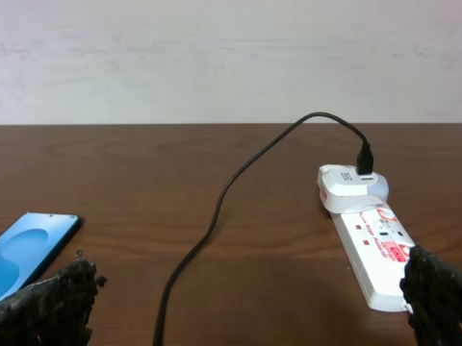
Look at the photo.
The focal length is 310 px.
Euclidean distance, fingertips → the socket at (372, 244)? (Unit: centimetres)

about 24.1 cm

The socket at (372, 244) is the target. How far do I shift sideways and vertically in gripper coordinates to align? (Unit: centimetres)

12.6 cm to the right, 11.5 cm down

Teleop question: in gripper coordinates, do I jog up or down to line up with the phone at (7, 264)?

down

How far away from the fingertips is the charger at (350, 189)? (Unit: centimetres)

about 26.1 cm

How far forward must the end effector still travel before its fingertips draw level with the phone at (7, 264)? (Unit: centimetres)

about 16.2 cm

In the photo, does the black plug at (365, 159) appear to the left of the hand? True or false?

false

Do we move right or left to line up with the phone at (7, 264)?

left

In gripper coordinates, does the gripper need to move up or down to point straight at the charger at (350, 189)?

down

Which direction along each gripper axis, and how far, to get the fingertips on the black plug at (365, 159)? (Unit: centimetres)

13.2 cm to the right, 5.4 cm down, 23.7 cm forward

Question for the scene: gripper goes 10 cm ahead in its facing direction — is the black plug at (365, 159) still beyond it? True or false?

true

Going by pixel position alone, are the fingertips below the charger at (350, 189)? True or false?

true

